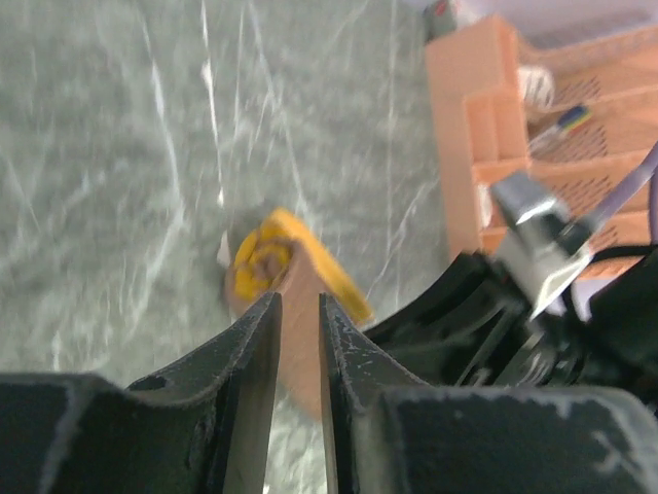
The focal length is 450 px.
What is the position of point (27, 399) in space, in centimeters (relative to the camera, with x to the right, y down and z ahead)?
(-2.3, 1.1, 3.2)

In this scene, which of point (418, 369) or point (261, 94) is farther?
point (261, 94)

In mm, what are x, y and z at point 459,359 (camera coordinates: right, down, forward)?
(81, 70, 277)

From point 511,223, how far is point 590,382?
0.124m

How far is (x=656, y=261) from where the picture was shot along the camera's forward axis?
0.260 meters

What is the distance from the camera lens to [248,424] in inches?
3.03

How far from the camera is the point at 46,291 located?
209 millimetres

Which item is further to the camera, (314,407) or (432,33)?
(432,33)

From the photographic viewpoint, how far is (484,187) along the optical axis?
54.5 cm

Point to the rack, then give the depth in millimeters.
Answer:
(601,103), 643 millimeters

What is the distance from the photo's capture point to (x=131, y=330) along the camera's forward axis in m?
0.239

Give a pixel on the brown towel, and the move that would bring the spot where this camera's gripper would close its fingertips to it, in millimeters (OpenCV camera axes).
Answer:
[270,268], offset (-26, -5, 129)

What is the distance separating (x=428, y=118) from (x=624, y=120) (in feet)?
1.143

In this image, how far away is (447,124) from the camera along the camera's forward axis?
1.778 feet

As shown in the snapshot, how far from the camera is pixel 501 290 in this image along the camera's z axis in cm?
26.3

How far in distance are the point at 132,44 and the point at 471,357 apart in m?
0.277

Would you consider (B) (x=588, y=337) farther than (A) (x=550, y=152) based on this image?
No

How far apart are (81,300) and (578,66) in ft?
2.455

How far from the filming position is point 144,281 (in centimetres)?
24.8
